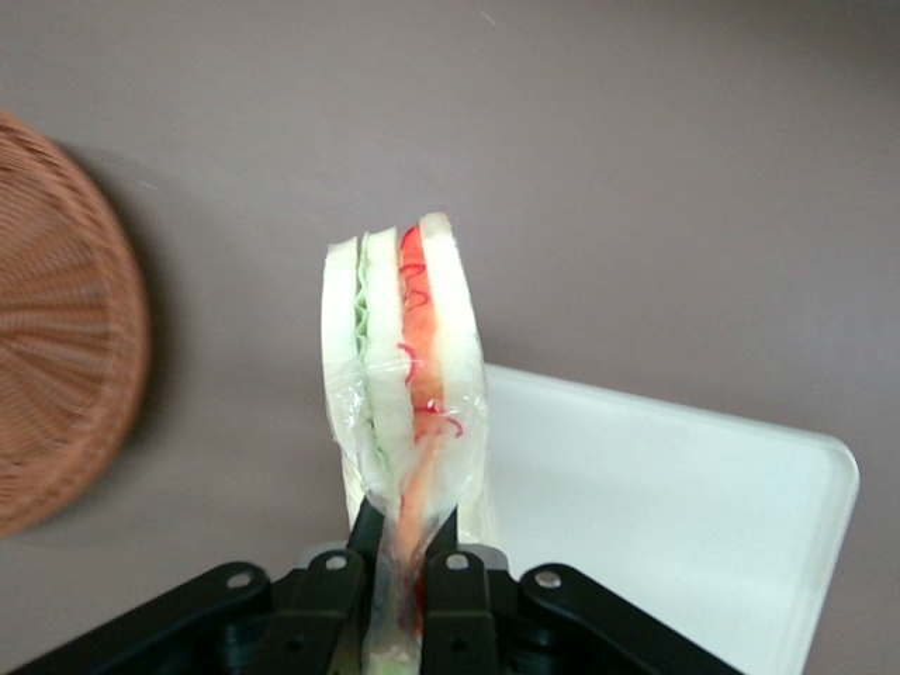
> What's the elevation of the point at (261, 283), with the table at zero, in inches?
0.0
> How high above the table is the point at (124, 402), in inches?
2.2
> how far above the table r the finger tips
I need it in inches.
10.0
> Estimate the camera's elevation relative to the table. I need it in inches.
16.2
